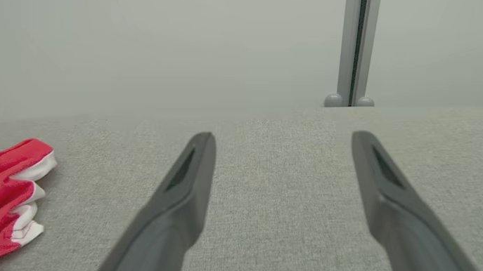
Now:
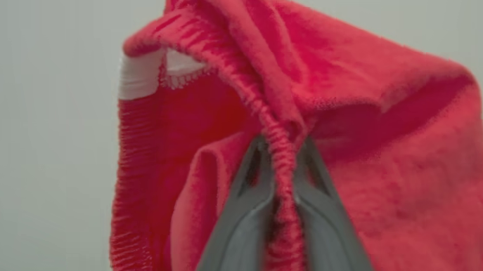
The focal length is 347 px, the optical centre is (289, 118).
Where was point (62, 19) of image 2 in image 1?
out of view
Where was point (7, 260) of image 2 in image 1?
[160, 0]
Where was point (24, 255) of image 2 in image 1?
[172, 0]
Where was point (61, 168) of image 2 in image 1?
out of view
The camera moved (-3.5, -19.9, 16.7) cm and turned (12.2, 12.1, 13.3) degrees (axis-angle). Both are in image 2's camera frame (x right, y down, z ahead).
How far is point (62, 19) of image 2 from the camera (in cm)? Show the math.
Match in image 1: out of view, so can't triangulate
Estimated depth ≈ 39.8 cm
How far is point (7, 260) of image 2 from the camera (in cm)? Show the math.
Match in image 1: (160, 0)
Lens distortion: too large to triangulate
Estimated depth ≈ 44.1 cm
